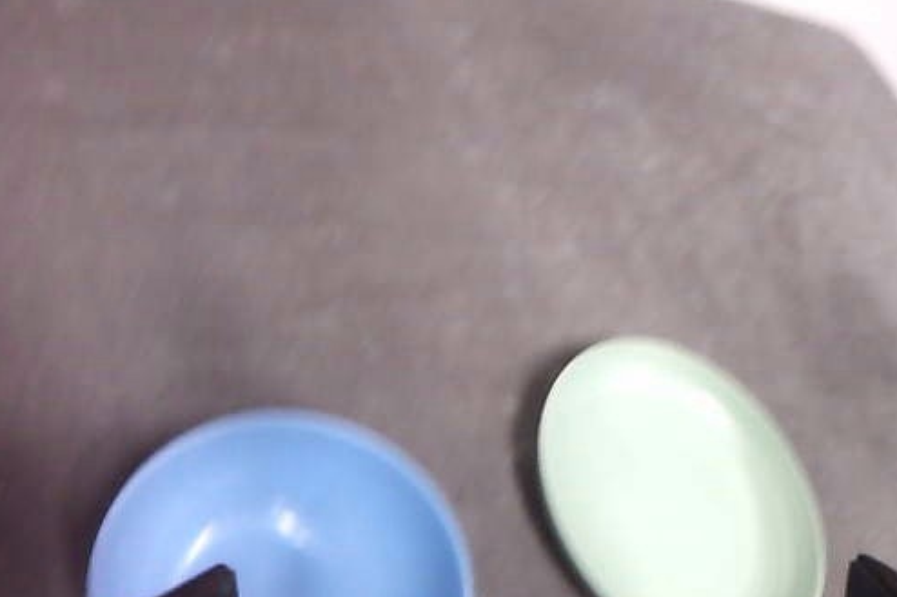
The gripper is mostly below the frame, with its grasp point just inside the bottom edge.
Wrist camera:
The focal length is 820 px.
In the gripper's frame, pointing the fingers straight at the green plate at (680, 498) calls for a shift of 79 mm right and 165 mm down.
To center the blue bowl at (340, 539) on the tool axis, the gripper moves 92 mm left and 121 mm down.
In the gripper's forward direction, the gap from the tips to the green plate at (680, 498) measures 333 mm.
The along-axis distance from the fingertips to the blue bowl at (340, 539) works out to 213 mm.
